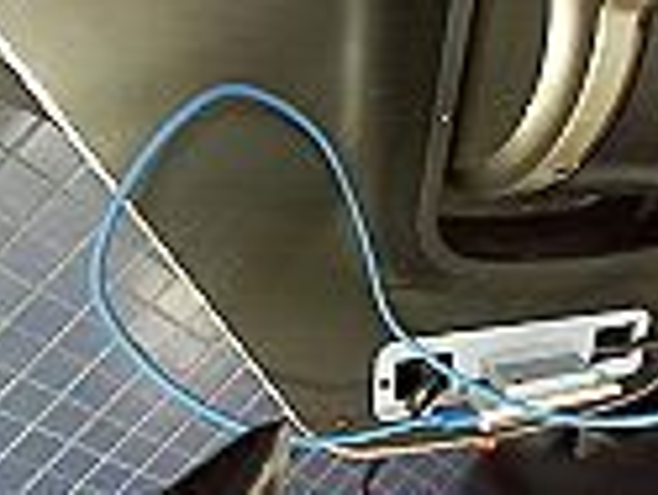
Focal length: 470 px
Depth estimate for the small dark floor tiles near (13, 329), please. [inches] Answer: It's roughly 21.3 inches from the lens.
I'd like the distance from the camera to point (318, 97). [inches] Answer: Depth: 9.0 inches.
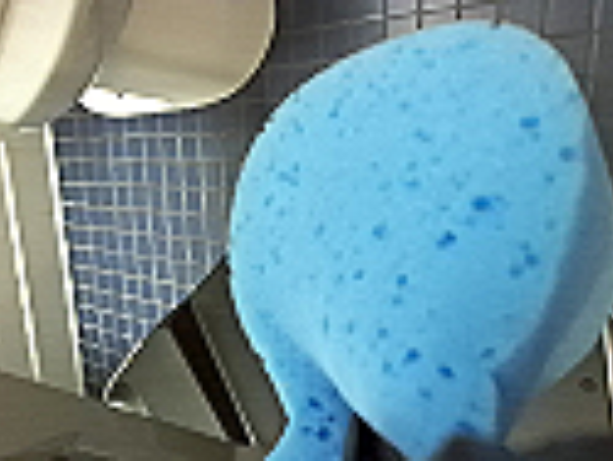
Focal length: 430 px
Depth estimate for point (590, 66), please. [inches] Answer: It's roughly 19.6 inches from the lens.
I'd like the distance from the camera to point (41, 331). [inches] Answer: Depth: 43.8 inches.
